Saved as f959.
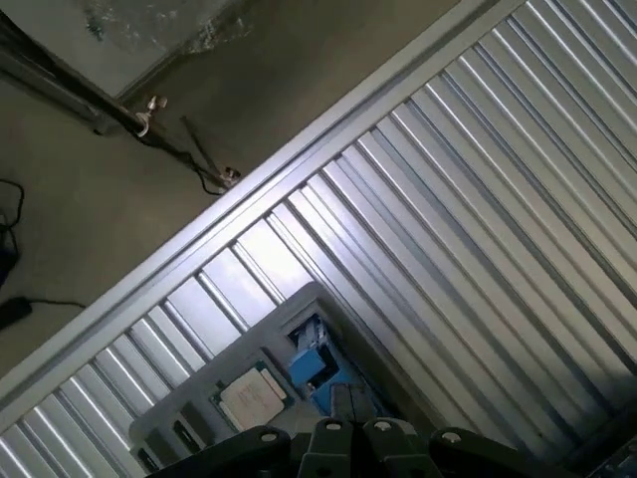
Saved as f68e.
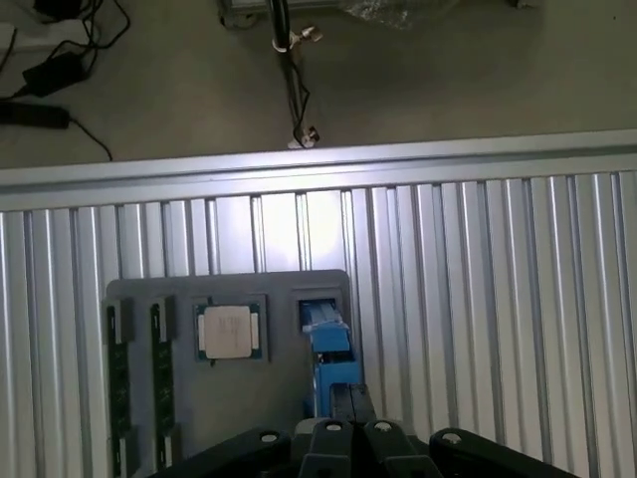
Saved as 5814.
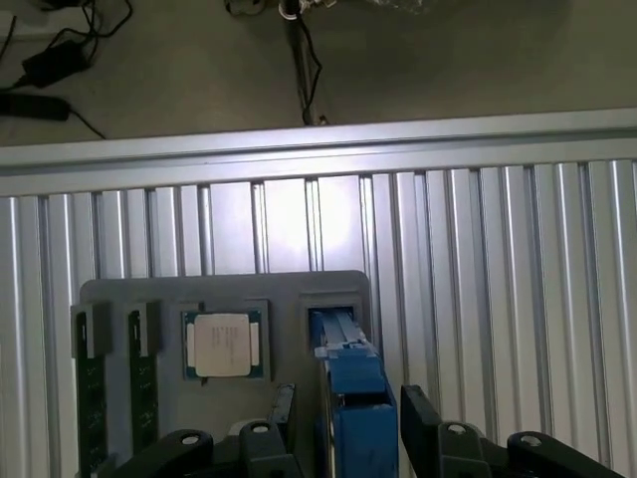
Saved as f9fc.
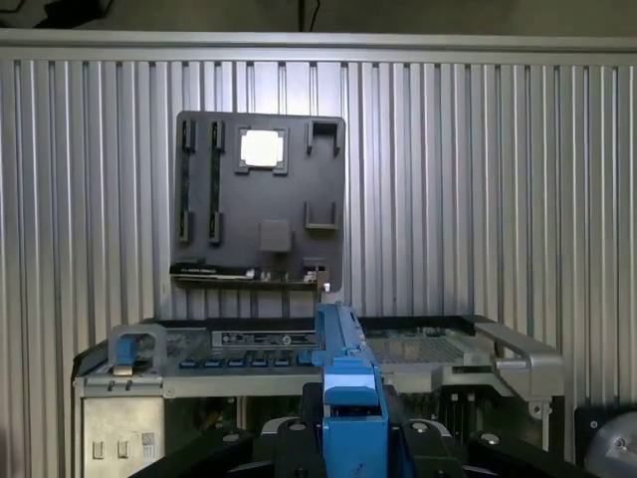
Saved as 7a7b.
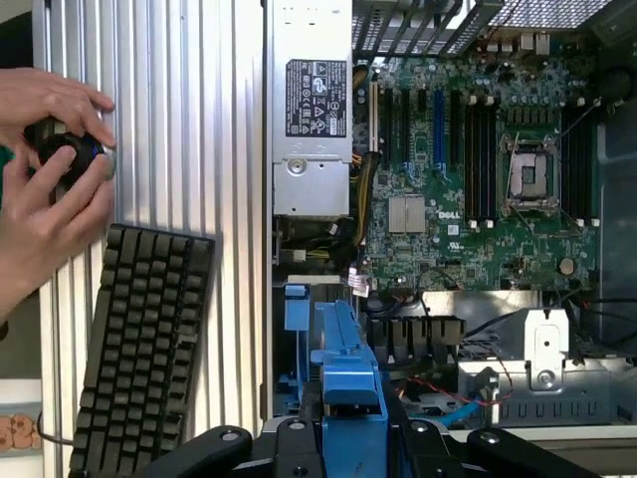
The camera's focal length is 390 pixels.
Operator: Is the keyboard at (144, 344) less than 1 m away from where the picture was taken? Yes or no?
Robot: yes
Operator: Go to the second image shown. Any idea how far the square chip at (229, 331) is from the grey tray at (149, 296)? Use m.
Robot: 0.075
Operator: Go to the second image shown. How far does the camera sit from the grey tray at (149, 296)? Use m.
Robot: 0.325
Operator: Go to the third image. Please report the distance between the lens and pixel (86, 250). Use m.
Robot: 0.286
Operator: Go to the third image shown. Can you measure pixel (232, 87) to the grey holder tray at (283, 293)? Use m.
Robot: 1.028
